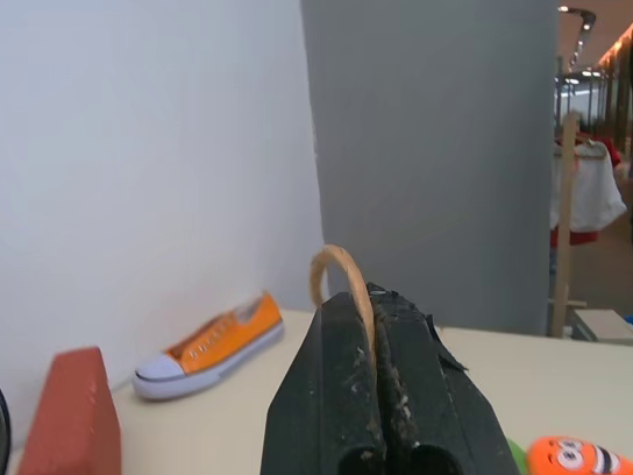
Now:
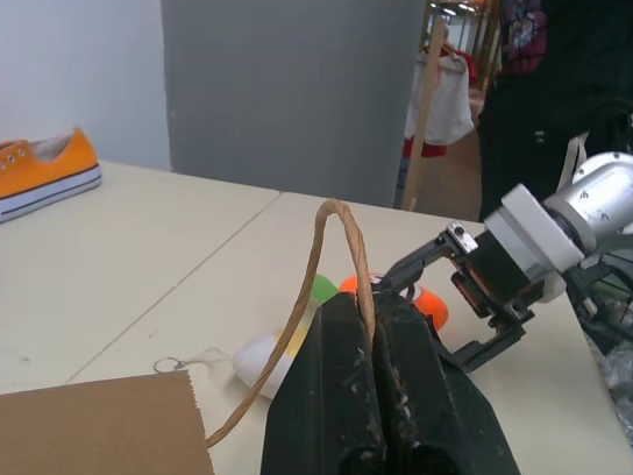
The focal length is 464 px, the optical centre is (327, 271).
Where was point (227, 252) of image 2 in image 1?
hidden
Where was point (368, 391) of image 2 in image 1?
on the gripper
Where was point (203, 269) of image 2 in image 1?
hidden
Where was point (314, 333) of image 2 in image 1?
on the gripper
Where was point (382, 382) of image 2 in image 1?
on the gripper
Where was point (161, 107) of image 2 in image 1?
[320, 248]
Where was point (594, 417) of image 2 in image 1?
out of view
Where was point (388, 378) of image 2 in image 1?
on the gripper
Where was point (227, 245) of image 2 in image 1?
hidden
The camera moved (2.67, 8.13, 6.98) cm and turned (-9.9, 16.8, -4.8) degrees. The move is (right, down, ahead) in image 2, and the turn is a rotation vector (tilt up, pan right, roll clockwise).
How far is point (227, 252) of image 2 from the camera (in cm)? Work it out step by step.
Same point in image 1: hidden, so can't triangulate
Depth by eye ≈ 49.6 cm
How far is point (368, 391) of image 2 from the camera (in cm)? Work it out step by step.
Same point in image 1: it moves with the camera, so can't triangulate
Depth by eye ≈ 6.2 cm
